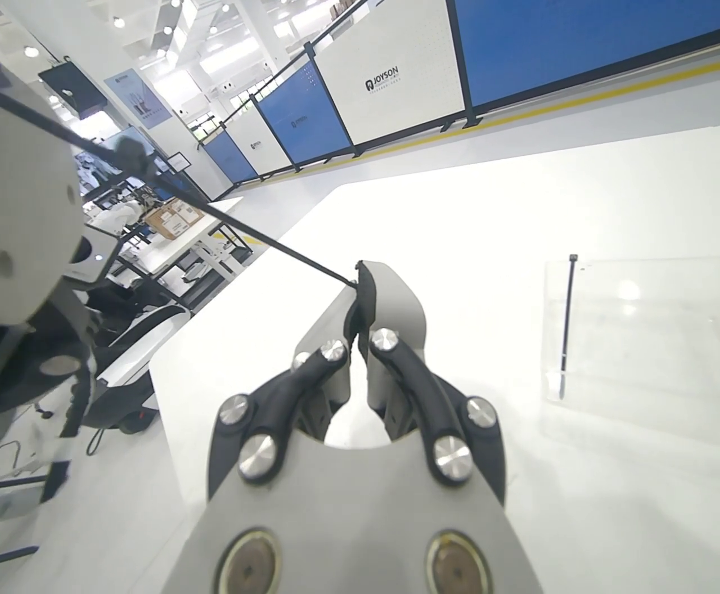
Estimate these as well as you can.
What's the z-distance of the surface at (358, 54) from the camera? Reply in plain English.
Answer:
The surface at (358, 54) lies at roughly 2.039 meters from the camera.
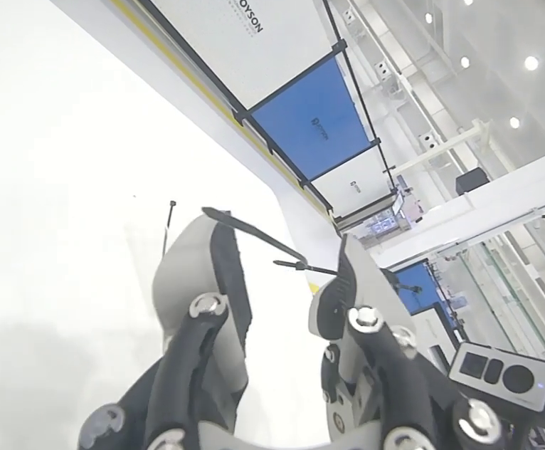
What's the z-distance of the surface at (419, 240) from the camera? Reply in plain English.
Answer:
The surface at (419, 240) lies at roughly 2.947 meters from the camera.
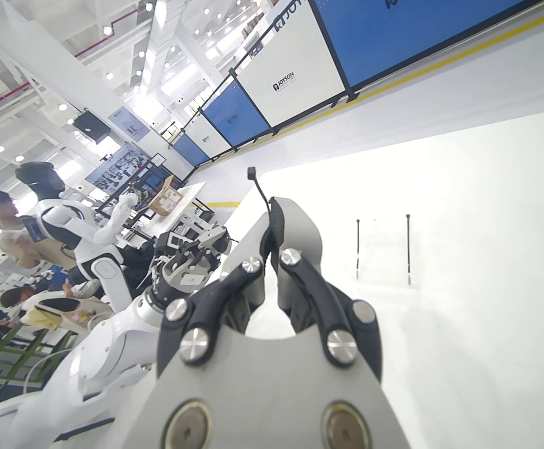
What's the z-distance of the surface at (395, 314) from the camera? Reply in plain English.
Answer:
The surface at (395, 314) lies at roughly 0.255 meters from the camera.
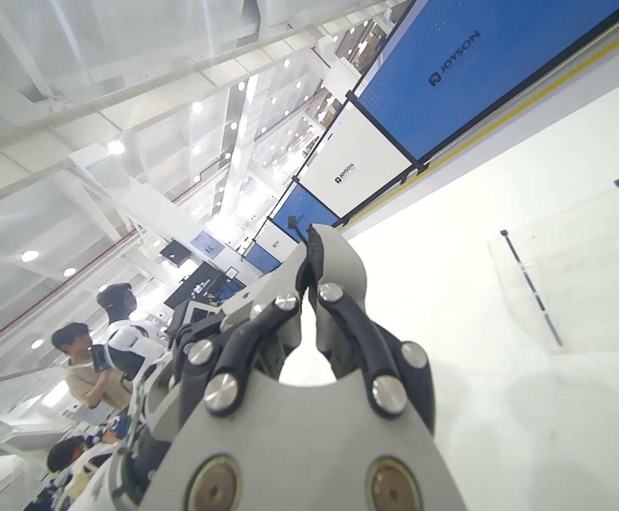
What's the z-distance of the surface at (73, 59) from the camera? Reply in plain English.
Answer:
The surface at (73, 59) lies at roughly 2.711 meters from the camera.
